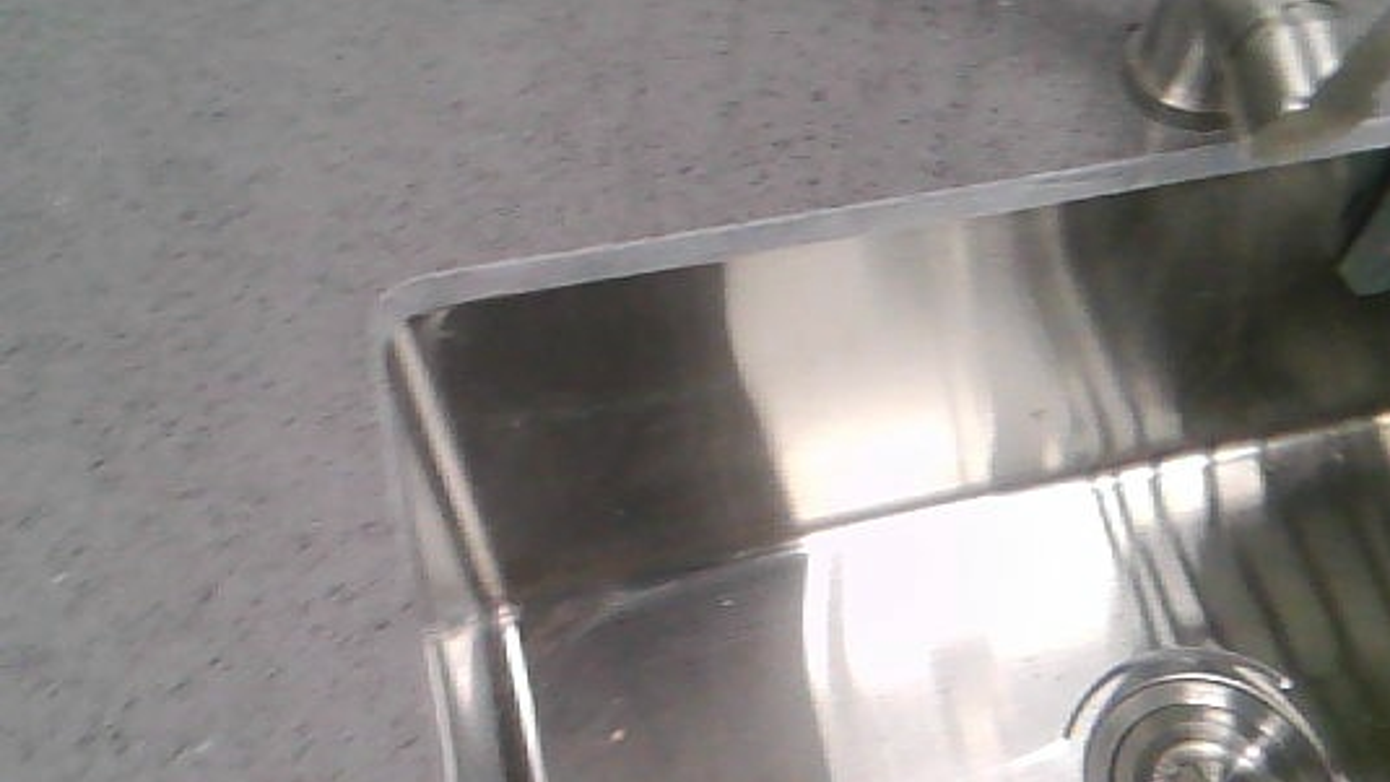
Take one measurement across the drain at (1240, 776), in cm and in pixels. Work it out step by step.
Actual span: about 11.0 cm
Edges: (1083, 781), (1338, 774)
Span in pixels = sqrt((1338 - 1083)^2 + (781 - 774)^2) = 255 px
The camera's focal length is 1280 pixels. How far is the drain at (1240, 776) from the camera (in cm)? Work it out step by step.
Depth = focal length * actual span / span in pixels = 1280 * 11.0 / 255 = 55.2 cm
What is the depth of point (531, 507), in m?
0.497
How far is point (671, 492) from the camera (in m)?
0.520
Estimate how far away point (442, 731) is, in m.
0.317
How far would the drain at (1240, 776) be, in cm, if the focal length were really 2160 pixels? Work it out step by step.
Depth = focal length * actual span / span in pixels = 2160 * 11.0 / 255 = 93.2 cm
